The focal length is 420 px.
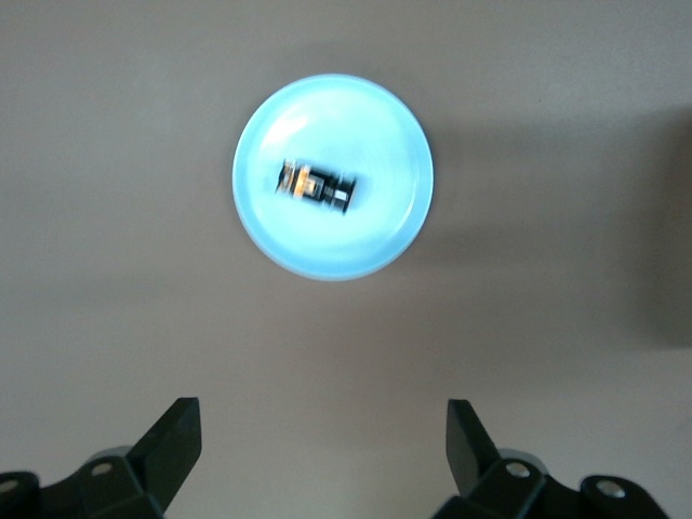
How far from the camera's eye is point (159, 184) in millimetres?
406

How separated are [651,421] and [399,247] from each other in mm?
376

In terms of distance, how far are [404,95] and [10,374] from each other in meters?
0.522

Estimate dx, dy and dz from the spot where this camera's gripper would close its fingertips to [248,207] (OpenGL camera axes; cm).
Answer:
(-8.6, 11.7, -23.6)

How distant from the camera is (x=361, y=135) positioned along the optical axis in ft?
1.272

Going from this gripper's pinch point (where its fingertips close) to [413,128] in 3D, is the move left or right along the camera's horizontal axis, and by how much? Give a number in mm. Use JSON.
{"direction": "right", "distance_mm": 68}

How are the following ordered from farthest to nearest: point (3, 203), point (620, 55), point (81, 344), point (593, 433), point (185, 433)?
1. point (593, 433)
2. point (81, 344)
3. point (3, 203)
4. point (620, 55)
5. point (185, 433)

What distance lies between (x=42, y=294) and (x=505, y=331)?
49.6cm

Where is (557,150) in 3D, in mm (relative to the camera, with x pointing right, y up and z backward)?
(198, 108, -397)

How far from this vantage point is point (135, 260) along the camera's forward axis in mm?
429

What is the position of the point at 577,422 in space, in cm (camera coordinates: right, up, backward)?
(26.9, -18.6, -49.0)

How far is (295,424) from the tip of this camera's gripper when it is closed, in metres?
0.352

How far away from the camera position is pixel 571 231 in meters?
0.421

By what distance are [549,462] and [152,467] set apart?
0.526m

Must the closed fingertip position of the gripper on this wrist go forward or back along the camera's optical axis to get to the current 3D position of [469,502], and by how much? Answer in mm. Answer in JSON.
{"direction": "back", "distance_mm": 78}

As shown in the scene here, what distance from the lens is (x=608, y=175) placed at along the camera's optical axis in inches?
15.91

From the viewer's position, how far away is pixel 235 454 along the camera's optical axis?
1.648 feet

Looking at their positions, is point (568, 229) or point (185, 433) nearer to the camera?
point (185, 433)

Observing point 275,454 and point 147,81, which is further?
point 275,454

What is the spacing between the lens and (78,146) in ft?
1.295

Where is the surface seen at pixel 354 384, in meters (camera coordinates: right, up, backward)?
(0.005, -0.136, -0.473)

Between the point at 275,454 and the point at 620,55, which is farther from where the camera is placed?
the point at 275,454

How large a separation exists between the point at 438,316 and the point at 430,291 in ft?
0.099

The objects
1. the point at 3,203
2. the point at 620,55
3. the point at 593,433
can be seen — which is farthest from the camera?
the point at 593,433

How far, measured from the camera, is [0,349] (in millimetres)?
459

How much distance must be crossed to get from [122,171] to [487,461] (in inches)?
16.21

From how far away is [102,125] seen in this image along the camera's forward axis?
0.389 metres
